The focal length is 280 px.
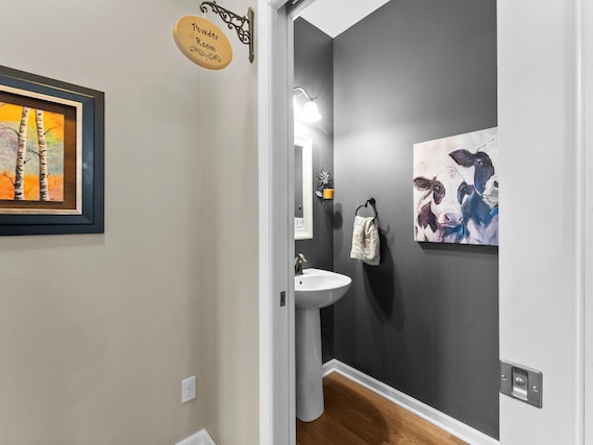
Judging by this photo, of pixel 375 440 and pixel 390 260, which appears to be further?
pixel 390 260

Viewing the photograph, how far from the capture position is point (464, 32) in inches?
63.9

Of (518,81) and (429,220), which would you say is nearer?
(518,81)

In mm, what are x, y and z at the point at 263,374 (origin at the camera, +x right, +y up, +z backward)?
(-136, -618, -1132)

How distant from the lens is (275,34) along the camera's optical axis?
1105 mm

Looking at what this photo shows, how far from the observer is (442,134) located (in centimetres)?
173

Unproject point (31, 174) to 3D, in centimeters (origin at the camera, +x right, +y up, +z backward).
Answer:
(-102, 18, -108)

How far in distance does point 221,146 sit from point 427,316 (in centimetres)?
164

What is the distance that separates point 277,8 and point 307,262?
1.62m

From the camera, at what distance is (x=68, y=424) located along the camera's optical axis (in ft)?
3.78

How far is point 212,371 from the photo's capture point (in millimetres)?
1491

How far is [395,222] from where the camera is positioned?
2000 millimetres

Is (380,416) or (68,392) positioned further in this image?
(380,416)

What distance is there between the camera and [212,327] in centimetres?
149

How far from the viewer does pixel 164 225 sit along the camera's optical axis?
1.41 metres

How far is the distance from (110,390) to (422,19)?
2715mm

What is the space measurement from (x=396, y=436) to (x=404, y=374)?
0.38 meters

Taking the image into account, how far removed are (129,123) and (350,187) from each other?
1567 mm

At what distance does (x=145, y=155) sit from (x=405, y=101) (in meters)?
1.66

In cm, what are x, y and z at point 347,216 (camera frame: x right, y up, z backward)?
(42, 5, -229)

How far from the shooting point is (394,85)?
1.97 metres

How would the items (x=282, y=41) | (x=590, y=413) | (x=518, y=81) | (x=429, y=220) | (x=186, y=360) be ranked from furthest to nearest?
1. (x=429, y=220)
2. (x=186, y=360)
3. (x=282, y=41)
4. (x=518, y=81)
5. (x=590, y=413)

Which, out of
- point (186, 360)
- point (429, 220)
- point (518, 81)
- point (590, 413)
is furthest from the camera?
point (429, 220)
